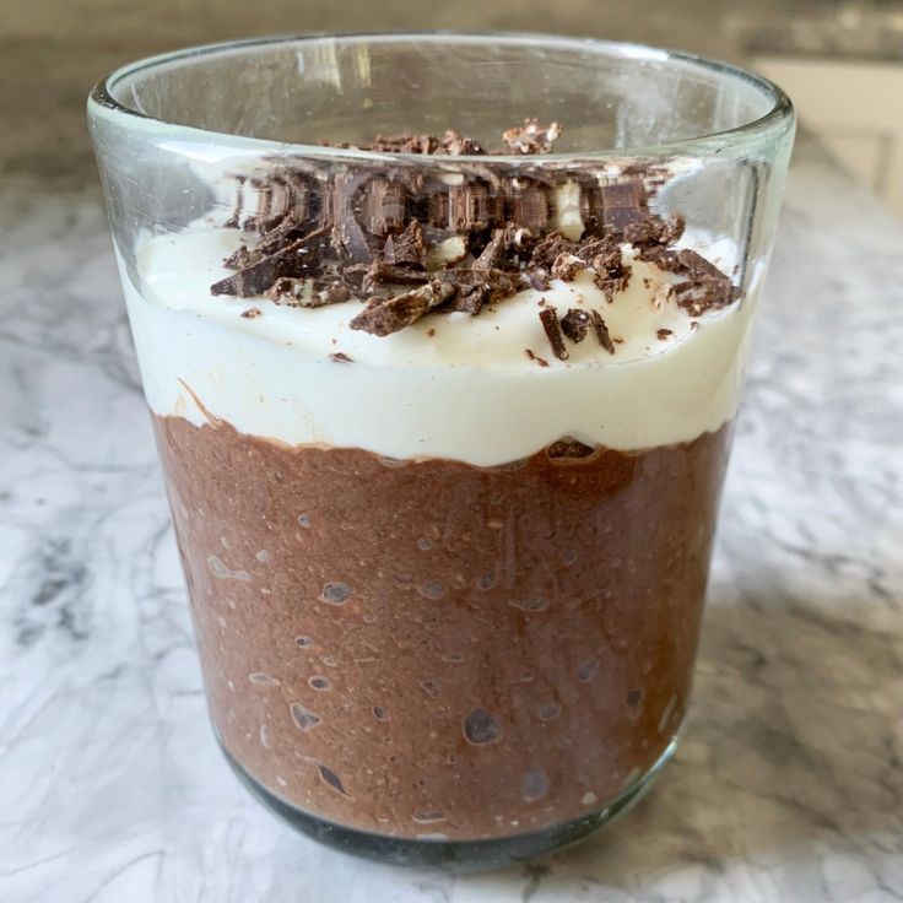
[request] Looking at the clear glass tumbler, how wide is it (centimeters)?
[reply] 7.3 centimetres
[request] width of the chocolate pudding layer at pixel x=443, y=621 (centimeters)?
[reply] 6.5 centimetres
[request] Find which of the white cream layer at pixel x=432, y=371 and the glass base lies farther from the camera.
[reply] the glass base
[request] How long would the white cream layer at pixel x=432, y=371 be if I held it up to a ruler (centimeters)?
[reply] 7.1 centimetres
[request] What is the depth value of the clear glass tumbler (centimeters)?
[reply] 19.2 centimetres
